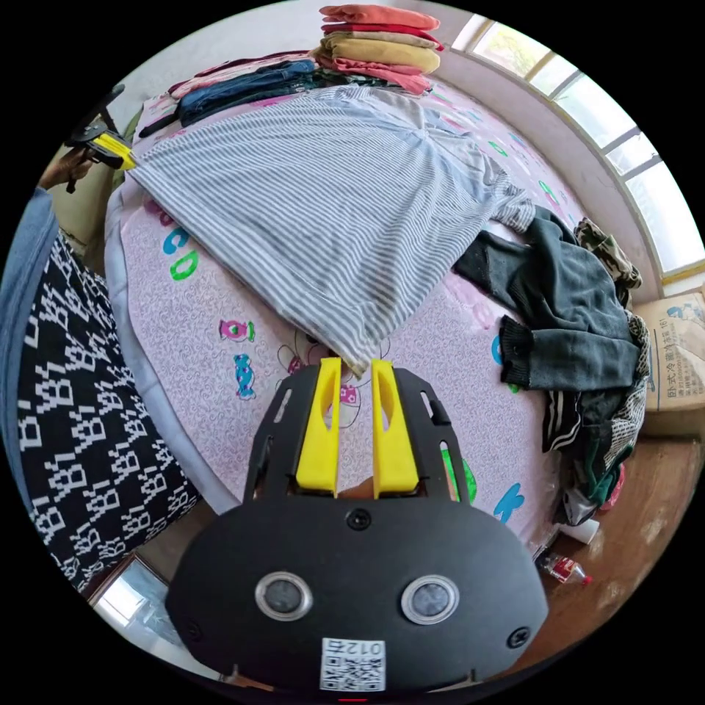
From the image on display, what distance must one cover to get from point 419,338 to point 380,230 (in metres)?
0.148

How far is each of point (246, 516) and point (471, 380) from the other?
0.976 feet

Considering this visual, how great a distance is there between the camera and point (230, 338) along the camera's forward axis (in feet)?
0.662

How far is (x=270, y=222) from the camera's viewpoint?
8.27 inches

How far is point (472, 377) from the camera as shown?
26.7 cm

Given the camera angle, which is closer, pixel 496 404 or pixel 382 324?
pixel 382 324

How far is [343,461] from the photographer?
0.216 metres

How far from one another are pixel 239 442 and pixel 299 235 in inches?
9.57

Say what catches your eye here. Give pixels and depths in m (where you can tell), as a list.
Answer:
- dark clothes (580, 330)
- shirt (323, 198): 0.229 m

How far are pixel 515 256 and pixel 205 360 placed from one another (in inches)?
21.22

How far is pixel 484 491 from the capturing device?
10.26 inches

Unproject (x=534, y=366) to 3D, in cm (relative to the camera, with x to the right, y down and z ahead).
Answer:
(31.8, 1.4, 28.1)

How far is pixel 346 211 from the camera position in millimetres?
233

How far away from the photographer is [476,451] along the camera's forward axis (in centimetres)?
26.1

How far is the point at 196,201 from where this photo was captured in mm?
195

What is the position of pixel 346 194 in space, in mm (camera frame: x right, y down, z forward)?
(-10, -229, 237)

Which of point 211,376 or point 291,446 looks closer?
point 291,446

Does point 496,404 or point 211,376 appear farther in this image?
point 496,404
